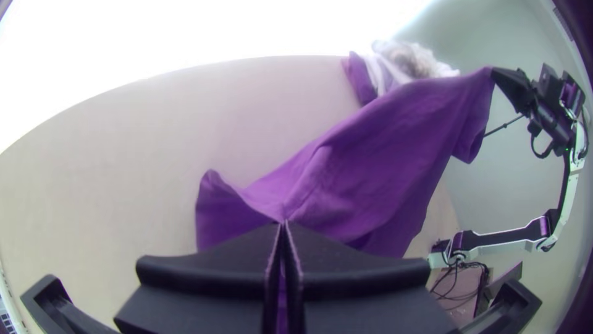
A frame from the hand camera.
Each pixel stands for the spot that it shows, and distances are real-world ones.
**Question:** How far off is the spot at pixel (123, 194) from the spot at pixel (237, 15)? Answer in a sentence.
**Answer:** A straight line from the spot at pixel (237, 15) to the spot at pixel (123, 194) would be 0.547 meters long.

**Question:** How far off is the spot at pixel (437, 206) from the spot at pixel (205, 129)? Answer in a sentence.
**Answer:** A straight line from the spot at pixel (205, 129) to the spot at pixel (437, 206) would be 0.691 meters long.

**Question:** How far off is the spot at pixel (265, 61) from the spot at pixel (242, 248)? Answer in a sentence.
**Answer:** A straight line from the spot at pixel (242, 248) to the spot at pixel (265, 61) would be 0.459 meters long.

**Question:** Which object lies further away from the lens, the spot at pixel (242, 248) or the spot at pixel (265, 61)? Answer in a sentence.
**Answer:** In terms of distance to the camera, between the spot at pixel (242, 248) and the spot at pixel (265, 61) the larger belongs to the spot at pixel (265, 61).

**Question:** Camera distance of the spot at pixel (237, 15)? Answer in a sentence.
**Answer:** The camera depth at the spot at pixel (237, 15) is 0.483 meters.

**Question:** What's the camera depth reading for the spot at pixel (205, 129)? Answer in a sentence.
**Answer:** From the viewpoint of this photo, the spot at pixel (205, 129) is 0.328 meters away.

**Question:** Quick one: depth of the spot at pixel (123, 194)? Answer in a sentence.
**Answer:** The spot at pixel (123, 194) is at a depth of 0.242 meters.

